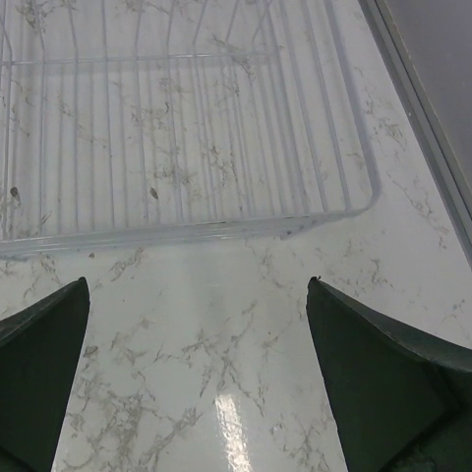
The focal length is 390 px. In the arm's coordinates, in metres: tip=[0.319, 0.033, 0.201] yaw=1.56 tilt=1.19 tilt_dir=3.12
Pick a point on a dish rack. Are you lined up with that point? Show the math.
Dish rack: pixel (82, 123)
Where the gripper would land, going straight down: (191, 332)
Gap right in the picture ≈ -0.109 m
Gap up in the picture ≈ 0.201 m
Picture right, in the arm's axes = (cos(yaw), sin(yaw)) = (cos(1.56), sin(1.56)) = (0.011, 1.000)
Picture up, in the arm's axes = (-sin(yaw), cos(yaw)) = (-1.000, 0.011)
Move = gap right × picture right + gap up × picture up = -0.109 × (0.011, 1.000) + 0.201 × (-1.000, 0.011) = (-0.202, -0.107) m
Target = tip + move = (0.319, 0.033) + (-0.202, -0.107) = (0.117, -0.074) m
Distance to move = √((-0.202)² + (-0.107)²) = 0.229 m
Lined up (within 0.02 m)? 0.229 ≥ 0.02, so no
